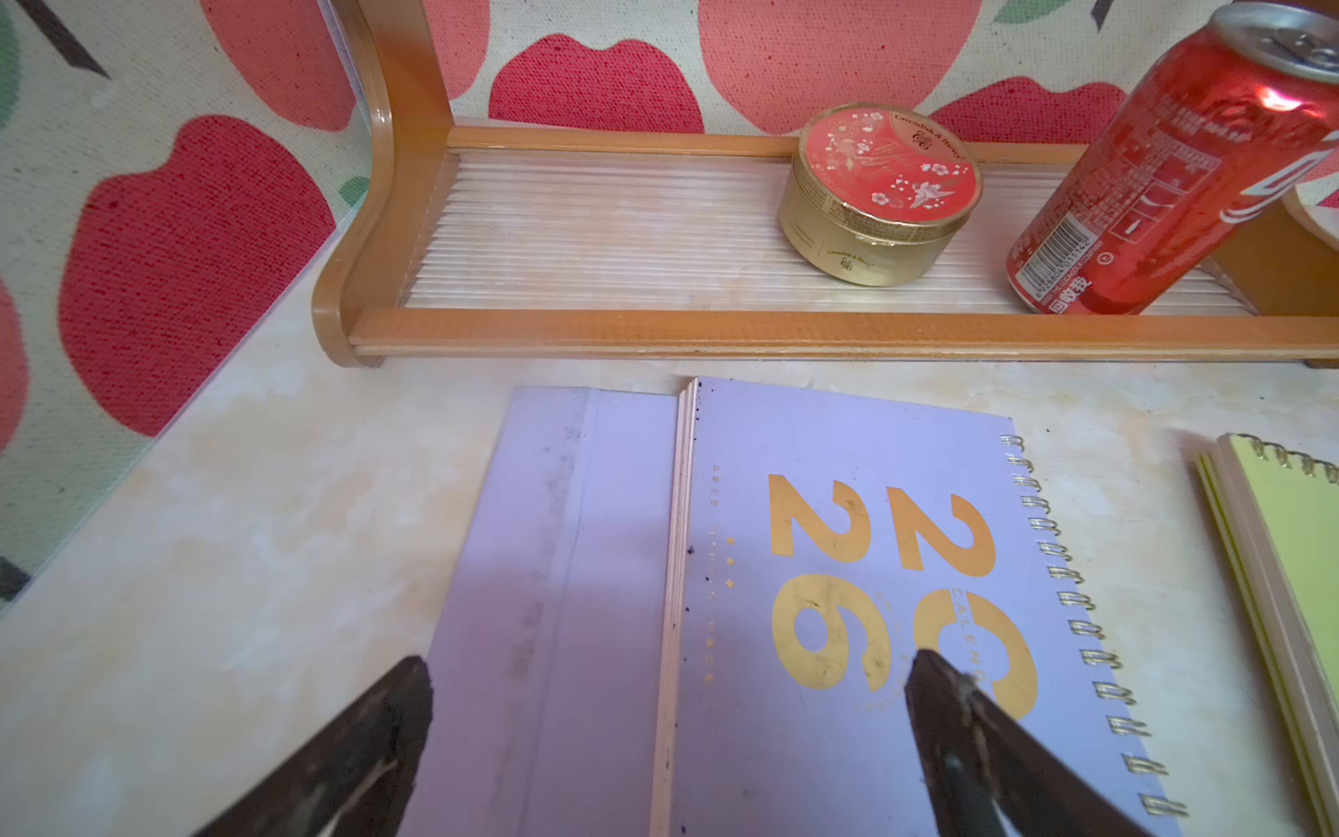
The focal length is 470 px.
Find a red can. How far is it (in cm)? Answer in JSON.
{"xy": [1099, 228], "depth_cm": 20.7}
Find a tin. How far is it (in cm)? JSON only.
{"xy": [881, 196], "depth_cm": 23.5}
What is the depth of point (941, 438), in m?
0.187
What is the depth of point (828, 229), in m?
0.243
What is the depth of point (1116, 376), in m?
0.232
